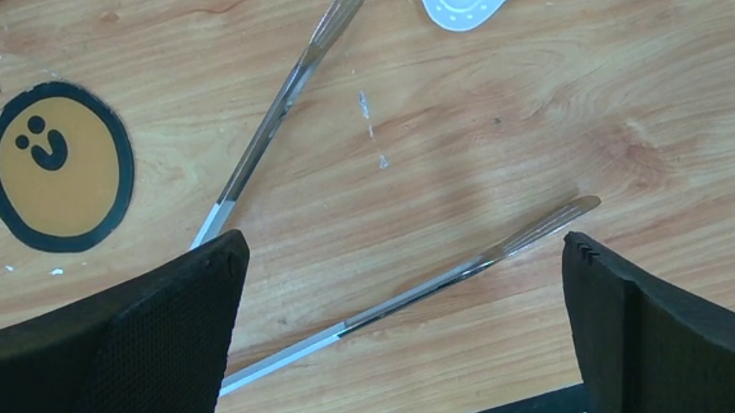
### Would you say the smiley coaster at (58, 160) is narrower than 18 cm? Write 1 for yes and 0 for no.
1

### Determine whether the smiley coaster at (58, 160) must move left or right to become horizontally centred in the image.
right

